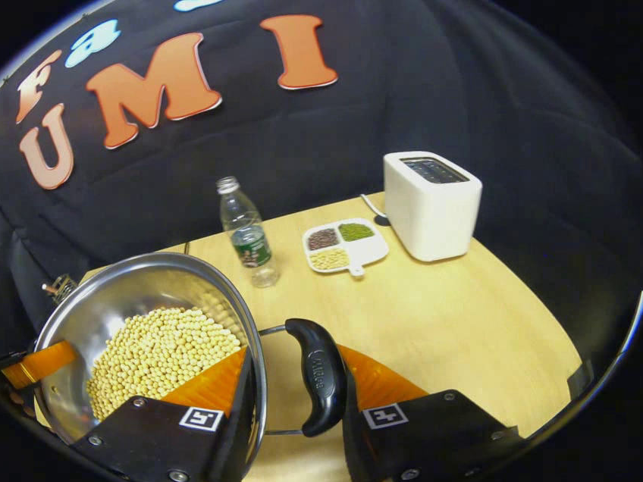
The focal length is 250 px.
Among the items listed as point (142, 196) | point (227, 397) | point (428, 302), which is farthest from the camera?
point (142, 196)

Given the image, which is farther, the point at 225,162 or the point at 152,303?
the point at 225,162

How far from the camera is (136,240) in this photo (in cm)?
59.3

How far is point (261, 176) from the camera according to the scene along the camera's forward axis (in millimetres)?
618

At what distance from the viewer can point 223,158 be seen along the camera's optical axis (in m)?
0.552

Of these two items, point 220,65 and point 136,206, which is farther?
point 136,206

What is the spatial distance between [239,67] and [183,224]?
0.523 meters

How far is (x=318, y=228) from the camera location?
1.698ft

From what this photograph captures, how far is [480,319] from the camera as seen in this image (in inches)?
11.19

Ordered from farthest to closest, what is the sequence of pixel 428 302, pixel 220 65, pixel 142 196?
pixel 142 196 → pixel 220 65 → pixel 428 302

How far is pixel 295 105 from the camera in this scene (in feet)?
1.737

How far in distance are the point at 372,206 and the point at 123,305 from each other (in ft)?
1.782

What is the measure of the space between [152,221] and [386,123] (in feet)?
2.508

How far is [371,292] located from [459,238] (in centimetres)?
17.9

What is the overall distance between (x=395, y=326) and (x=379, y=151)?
571 mm

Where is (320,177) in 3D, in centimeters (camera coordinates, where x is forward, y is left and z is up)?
(66.9, 0.0, 20.4)

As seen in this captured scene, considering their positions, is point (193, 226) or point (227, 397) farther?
point (193, 226)

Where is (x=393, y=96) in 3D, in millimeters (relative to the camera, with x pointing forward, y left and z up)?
(573, -228, 476)

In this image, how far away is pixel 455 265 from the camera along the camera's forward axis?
0.383 m

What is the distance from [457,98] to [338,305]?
82.6cm

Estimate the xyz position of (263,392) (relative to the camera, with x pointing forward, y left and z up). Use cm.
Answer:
(9.4, 2.5, -8.3)

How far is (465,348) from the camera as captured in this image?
254mm

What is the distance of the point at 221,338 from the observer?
17.5 cm
